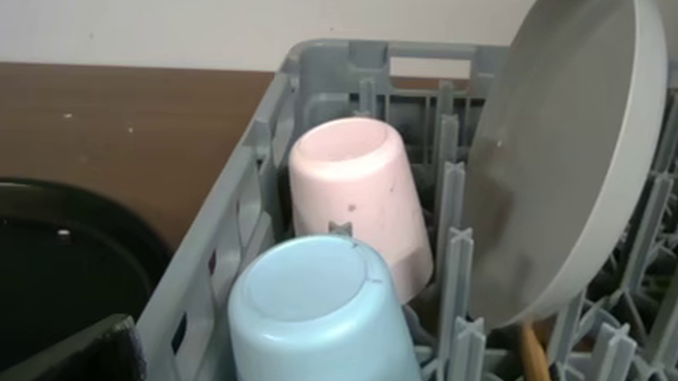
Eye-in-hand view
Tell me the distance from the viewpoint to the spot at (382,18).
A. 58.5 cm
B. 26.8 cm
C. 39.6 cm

A

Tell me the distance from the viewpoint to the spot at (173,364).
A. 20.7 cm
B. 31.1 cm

A

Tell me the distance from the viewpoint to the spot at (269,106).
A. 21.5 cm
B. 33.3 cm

B

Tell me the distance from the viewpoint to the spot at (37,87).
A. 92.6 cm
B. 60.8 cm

B

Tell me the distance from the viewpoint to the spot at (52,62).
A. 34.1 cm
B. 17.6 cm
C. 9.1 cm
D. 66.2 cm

D

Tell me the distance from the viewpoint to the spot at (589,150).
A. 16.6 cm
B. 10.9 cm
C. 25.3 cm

C

